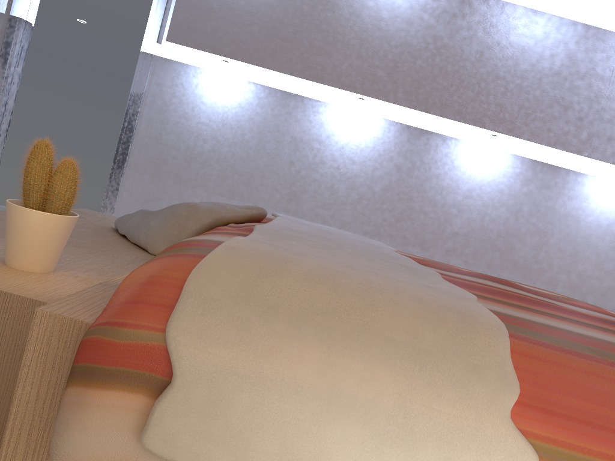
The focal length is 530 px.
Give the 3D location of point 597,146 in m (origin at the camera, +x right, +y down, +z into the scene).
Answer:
(1.93, -0.56, 3.53)

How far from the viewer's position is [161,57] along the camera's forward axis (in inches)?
146

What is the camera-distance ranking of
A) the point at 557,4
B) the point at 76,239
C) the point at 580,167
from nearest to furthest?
1. the point at 76,239
2. the point at 557,4
3. the point at 580,167

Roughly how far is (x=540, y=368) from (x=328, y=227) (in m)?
1.51

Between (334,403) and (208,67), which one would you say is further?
(208,67)

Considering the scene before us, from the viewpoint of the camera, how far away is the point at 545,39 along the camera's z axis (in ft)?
11.5

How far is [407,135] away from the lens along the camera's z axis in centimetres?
374

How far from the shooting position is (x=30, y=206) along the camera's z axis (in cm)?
112

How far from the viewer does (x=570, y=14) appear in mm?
3485

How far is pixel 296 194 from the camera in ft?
12.3

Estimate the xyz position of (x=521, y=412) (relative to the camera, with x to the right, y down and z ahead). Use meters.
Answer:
(0.29, 0.24, 0.71)

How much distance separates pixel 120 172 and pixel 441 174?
2.26m

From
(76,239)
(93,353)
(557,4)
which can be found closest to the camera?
(93,353)

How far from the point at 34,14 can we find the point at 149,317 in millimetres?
3911

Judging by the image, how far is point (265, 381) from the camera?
2.21ft

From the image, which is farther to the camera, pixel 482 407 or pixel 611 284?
pixel 611 284

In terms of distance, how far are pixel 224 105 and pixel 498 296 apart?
2.83m

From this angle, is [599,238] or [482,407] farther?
[599,238]

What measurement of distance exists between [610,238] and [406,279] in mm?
3448

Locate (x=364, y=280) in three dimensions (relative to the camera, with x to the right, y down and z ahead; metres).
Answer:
(0.09, 0.08, 0.84)

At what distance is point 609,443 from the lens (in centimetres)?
71

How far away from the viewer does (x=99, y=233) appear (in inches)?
72.2

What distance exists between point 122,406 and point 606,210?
391cm
